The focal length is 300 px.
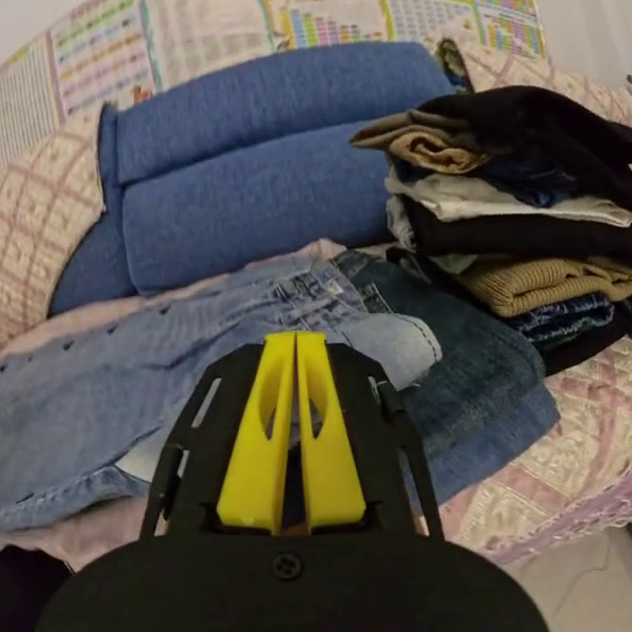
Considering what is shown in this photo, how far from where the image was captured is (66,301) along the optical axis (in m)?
1.002

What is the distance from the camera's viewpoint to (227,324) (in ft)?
1.768

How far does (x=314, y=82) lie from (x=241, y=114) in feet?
0.951

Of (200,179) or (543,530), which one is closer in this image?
(543,530)

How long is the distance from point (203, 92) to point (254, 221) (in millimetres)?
577

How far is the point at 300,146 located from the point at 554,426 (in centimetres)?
104.5

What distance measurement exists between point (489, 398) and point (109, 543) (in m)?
0.566

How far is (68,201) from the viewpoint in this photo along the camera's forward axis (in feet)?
2.967

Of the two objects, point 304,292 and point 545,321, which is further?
point 304,292

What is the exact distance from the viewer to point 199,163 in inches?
38.06

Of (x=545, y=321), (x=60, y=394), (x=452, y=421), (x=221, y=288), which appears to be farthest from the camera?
(x=221, y=288)

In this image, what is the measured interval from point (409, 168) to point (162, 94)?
3.649 feet

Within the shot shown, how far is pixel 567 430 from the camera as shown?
358 millimetres

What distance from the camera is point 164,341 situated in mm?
693

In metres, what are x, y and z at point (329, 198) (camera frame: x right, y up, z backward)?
(0.046, 0.387, -0.946)

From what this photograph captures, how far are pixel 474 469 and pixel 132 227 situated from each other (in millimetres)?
1210

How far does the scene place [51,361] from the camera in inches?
30.98

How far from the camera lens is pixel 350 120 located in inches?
38.60

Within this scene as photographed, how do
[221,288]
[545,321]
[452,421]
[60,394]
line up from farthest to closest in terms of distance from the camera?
[221,288] → [60,394] → [545,321] → [452,421]

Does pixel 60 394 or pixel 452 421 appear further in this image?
pixel 60 394

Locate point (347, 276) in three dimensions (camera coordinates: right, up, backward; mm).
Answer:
(68, 84, -630)

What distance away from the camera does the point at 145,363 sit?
0.588 m

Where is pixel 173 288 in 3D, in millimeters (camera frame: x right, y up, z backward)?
(-530, 110, -1035)
